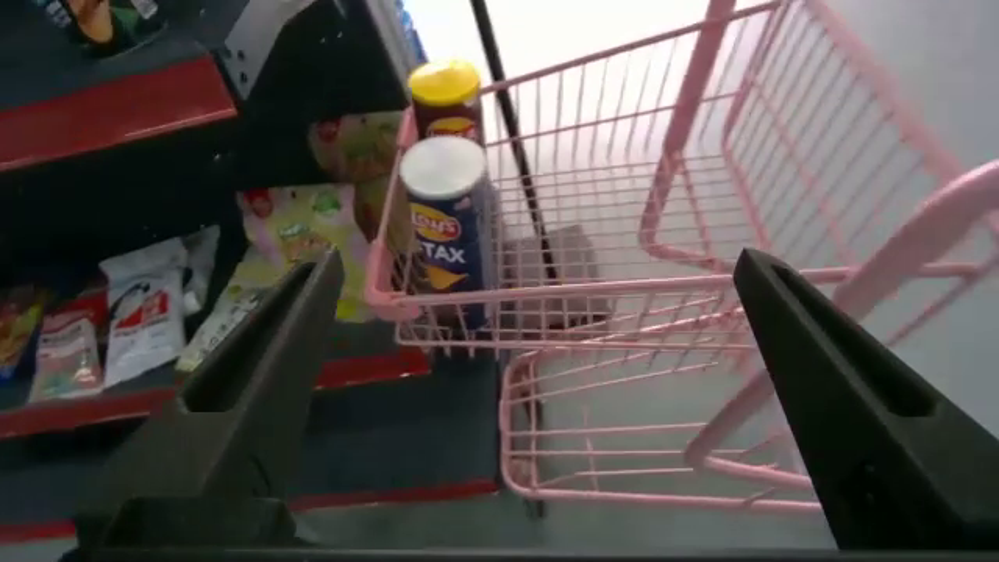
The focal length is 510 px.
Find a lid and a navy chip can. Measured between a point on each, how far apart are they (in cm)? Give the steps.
Lid: pixel (445, 78), depth ~ 47.7 cm
Navy chip can: pixel (442, 169), depth ~ 39.9 cm
Offset in the image plane ~ 10.2 cm
Depth offset = 47.7 - 39.9 = 7.8 cm
Total distance = sqrt(offset in the image plane**2 + depth offset**2) = sqrt(10.2**2 + 7.8**2) = 12.8 cm
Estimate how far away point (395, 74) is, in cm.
68.2
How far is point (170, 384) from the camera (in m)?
0.726
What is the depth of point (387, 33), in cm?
66.7
